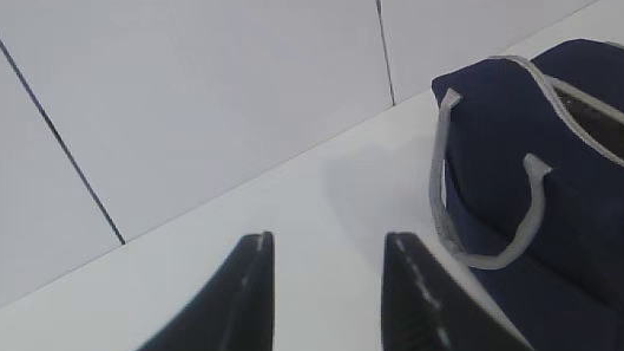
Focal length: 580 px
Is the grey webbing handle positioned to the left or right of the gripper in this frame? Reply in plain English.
Going by the photo, right.
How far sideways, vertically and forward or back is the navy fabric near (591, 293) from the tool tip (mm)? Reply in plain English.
174 millimeters right, 167 millimeters down and 214 millimeters forward in the gripper frame.
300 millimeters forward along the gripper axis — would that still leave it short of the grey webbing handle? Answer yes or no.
no
